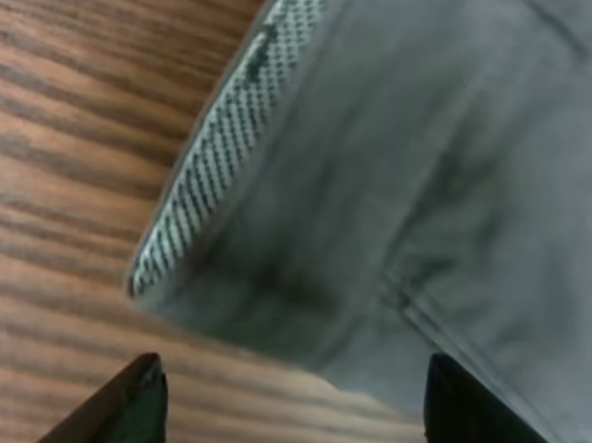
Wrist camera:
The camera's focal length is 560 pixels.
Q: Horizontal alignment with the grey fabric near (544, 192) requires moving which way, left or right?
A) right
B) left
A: A)
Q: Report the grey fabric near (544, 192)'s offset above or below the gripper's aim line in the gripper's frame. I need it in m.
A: 0.008m up
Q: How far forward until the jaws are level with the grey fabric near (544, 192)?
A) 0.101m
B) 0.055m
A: B)
